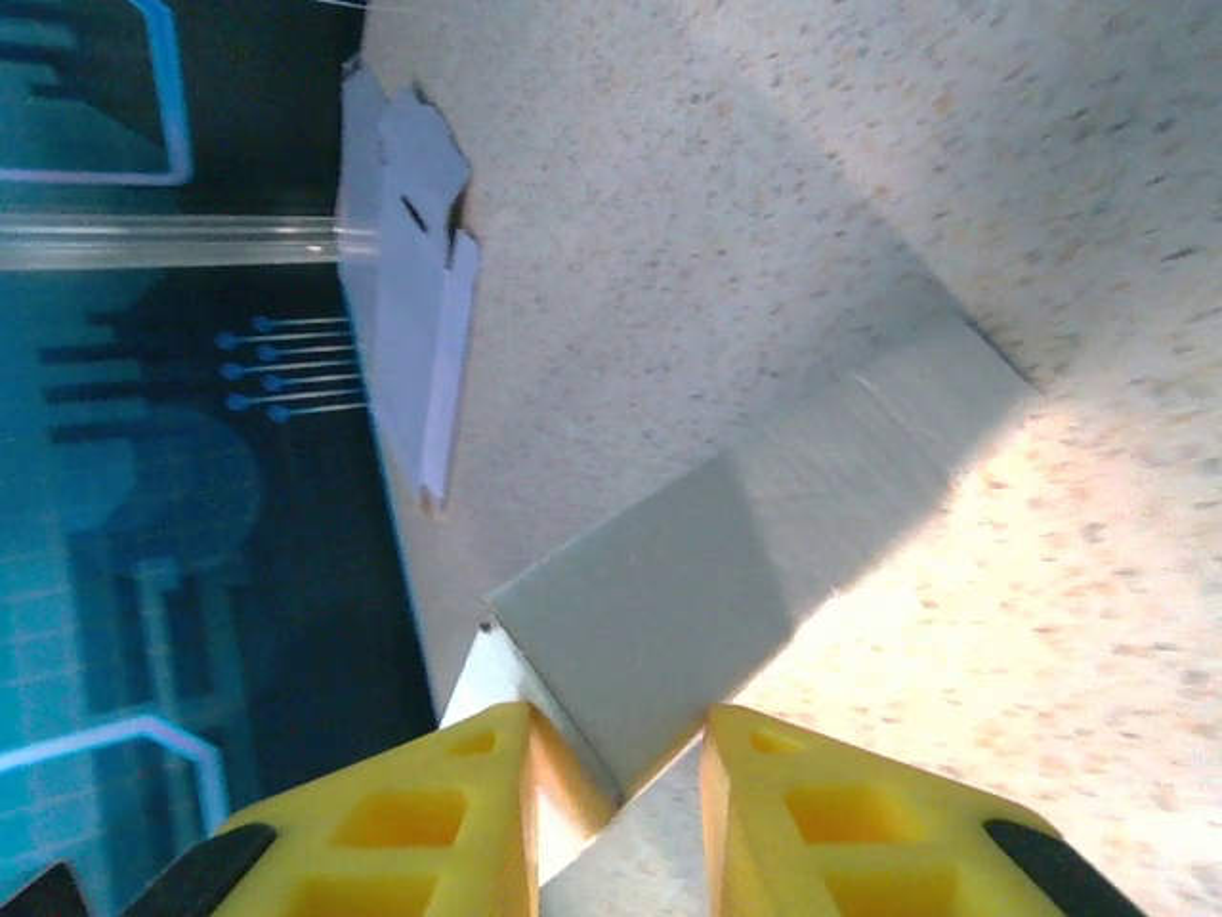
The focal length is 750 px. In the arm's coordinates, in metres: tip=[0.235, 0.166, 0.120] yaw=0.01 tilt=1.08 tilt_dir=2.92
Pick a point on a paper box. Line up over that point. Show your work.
Paper box: pixel (661, 621)
Going straight down, the gripper lands at: (1136, 565)
Offset right in the image ≈ 0.000 m
Offset up in the image ≈ 0.016 m (measured parallel to the ground, though from here the point appears below the landing spot)
Image right, in the arm's axes = (cos(yaw), sin(yaw)) = (cos(0.01), sin(0.01)) = (1.000, 0.010)
Image up, in the arm's axes = (-sin(yaw), cos(yaw)) = (-0.010, 1.000)
Move = offset right × image right + offset up × image up = 0.000 × (1.000, 0.010) + 0.016 × (-0.010, 1.000) = (0.000, 0.016) m
Target = tip + move = (0.235, 0.166) + (0.000, 0.016) = (0.235, 0.182) m
Distance to move = √(0.000² + 0.016²) = 0.016 m
Already lined up (within 0.02 m)? 0.016 < 0.02, so yes
